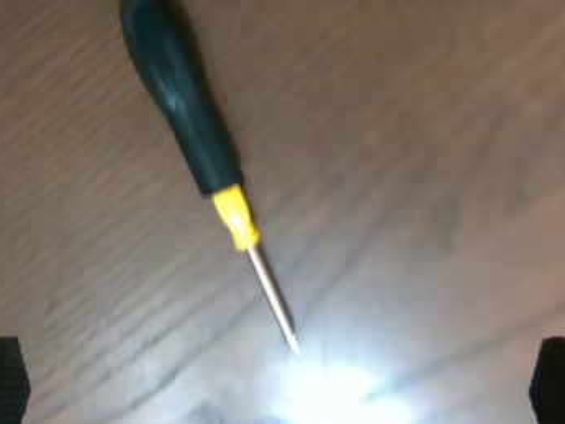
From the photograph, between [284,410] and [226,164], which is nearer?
[226,164]

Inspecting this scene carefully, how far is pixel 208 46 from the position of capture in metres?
0.195

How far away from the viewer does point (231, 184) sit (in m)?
0.196

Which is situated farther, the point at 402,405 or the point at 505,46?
the point at 402,405

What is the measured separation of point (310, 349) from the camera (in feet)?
0.740

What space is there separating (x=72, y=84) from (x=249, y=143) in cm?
7.0

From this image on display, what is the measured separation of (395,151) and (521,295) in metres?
0.083

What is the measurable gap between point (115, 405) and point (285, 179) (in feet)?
0.393

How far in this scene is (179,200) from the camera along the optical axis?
20.7 cm

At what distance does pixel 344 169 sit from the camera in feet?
0.685

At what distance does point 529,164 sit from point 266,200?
106 millimetres

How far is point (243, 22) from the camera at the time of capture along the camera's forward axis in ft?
0.636

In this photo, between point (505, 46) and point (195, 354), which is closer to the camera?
point (505, 46)

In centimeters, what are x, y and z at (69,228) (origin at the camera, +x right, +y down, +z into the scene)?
(-8.4, 0.6, 20.7)

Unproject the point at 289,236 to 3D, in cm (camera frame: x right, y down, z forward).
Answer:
(0.2, 1.0, 21.4)

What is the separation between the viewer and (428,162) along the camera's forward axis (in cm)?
21.0

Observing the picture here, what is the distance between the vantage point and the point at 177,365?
224mm

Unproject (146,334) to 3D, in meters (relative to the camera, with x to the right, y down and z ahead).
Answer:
(-0.056, 0.050, 0.220)

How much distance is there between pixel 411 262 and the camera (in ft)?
0.719

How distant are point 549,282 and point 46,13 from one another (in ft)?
0.740

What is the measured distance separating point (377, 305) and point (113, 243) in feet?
0.361
